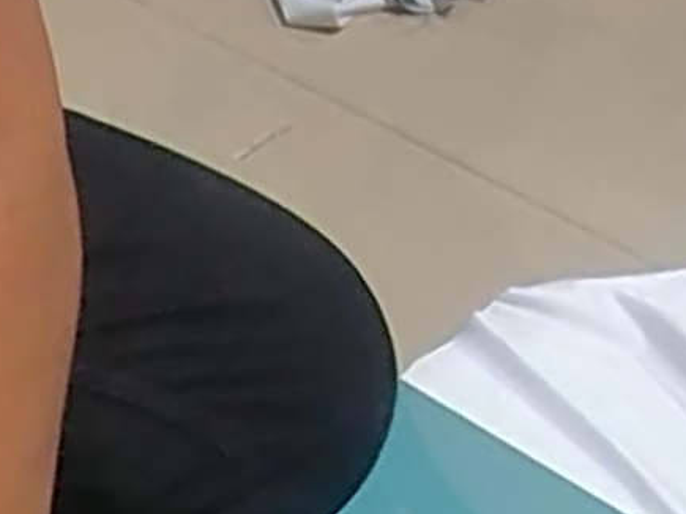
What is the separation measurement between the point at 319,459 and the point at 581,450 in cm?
22.9

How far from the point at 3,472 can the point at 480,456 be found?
1.077ft

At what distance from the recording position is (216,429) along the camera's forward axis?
0.409m

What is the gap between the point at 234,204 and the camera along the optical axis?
47.0cm

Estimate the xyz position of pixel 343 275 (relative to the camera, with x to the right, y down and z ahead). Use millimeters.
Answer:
(-1, 7, 472)

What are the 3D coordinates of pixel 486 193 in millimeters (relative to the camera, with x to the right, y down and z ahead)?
(85, -39, 780)

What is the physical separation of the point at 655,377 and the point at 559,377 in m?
0.059

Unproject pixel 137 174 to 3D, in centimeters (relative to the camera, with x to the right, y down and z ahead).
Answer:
(-7.3, -3.0, 43.8)

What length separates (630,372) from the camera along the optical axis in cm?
66.9

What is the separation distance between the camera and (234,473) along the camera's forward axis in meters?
0.418

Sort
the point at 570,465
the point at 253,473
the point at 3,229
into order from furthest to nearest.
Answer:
the point at 570,465
the point at 253,473
the point at 3,229

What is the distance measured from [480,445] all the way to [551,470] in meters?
0.034

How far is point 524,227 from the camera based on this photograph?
0.758 metres

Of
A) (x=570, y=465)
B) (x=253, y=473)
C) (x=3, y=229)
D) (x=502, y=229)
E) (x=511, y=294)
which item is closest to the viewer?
(x=3, y=229)

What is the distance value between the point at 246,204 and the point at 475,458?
0.657 feet

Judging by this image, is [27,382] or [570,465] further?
[570,465]

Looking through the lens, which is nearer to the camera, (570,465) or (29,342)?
(29,342)

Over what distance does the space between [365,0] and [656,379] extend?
1.142 ft

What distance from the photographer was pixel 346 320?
1.491 ft

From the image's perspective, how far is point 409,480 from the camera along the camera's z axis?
588 mm

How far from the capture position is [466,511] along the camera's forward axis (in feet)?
1.917

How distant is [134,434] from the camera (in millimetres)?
402
